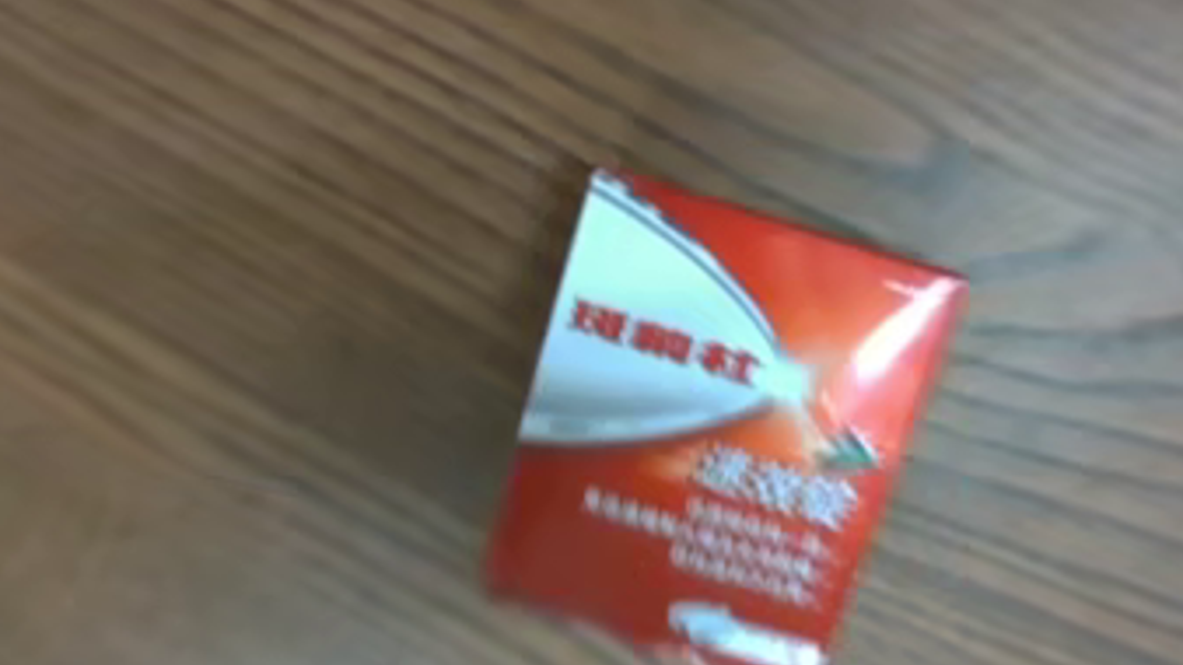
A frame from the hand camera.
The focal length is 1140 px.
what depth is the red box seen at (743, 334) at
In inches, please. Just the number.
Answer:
8.3
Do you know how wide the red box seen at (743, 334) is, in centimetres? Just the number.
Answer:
7.0
